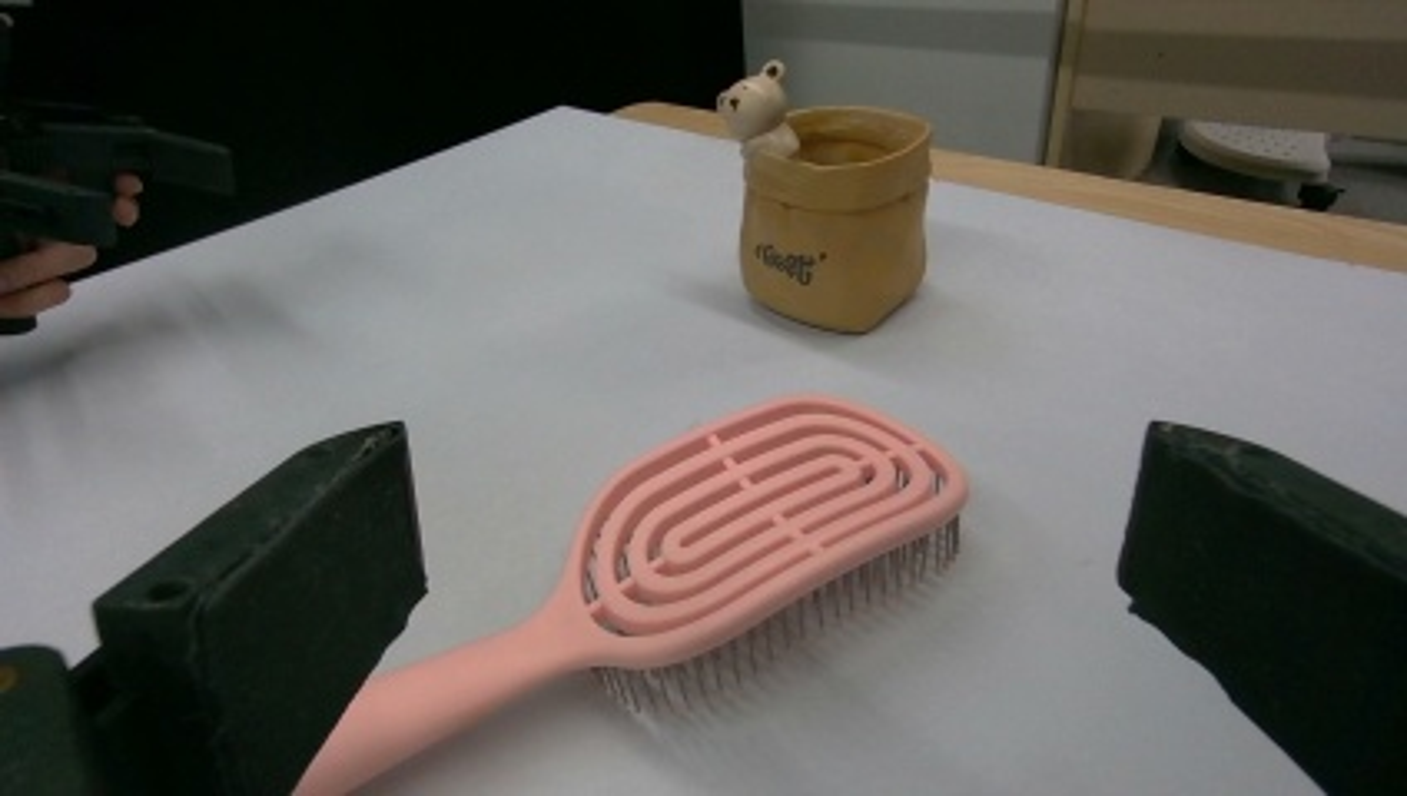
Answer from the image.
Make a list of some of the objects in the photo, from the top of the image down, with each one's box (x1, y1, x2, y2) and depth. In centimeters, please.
- brown pot: [740, 106, 932, 332]; 28.8 cm
- pink hair brush: [295, 395, 969, 796]; 19.1 cm

